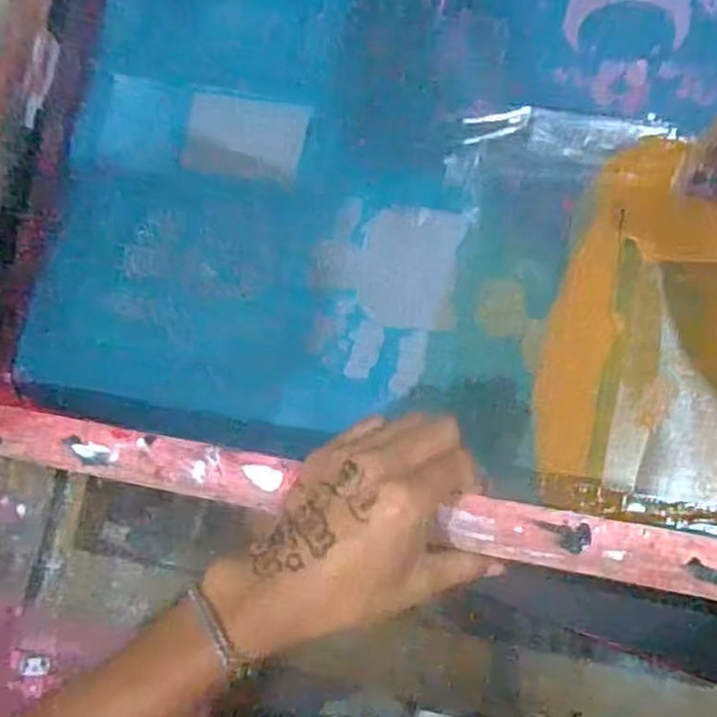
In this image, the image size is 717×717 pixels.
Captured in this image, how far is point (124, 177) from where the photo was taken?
0.501 metres

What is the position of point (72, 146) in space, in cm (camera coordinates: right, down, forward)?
(-18.2, -13.2, 50.3)

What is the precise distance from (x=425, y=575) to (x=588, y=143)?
27.1 centimetres

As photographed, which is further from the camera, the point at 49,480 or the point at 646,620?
the point at 49,480

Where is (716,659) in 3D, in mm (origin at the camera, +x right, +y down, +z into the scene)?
(198, 166, 366)

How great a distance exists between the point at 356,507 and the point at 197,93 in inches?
12.96

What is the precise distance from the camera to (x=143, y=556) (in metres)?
0.444

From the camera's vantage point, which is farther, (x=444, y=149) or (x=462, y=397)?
(x=444, y=149)

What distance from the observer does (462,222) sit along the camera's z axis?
1.481 feet

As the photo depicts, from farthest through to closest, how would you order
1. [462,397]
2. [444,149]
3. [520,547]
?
1. [444,149]
2. [462,397]
3. [520,547]

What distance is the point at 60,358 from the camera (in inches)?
18.56

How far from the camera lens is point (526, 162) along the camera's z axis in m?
0.447

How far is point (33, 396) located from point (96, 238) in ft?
0.357

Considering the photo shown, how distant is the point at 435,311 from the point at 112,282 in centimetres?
20.9

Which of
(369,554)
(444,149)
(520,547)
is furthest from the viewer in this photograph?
(444,149)

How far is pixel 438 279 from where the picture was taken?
0.445 metres

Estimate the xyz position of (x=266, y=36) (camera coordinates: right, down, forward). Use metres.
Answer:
(-0.059, -0.209, 0.522)

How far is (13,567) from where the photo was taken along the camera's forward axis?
45.1 cm

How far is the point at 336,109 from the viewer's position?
19.46 inches

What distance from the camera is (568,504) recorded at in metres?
0.390

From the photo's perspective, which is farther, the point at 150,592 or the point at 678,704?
the point at 150,592

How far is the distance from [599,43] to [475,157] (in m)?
0.106

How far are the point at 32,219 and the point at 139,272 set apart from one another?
0.070 metres
